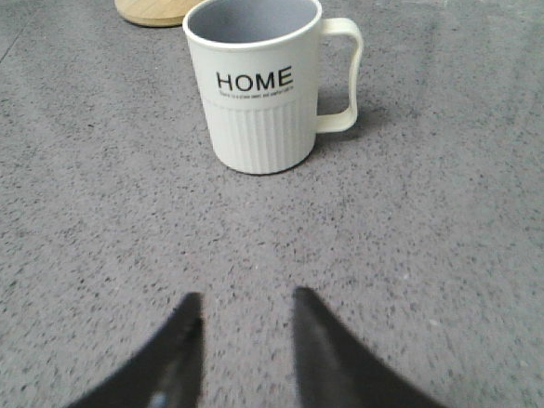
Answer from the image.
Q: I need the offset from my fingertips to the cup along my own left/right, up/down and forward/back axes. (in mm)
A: 2 mm left, then 35 mm up, then 160 mm forward
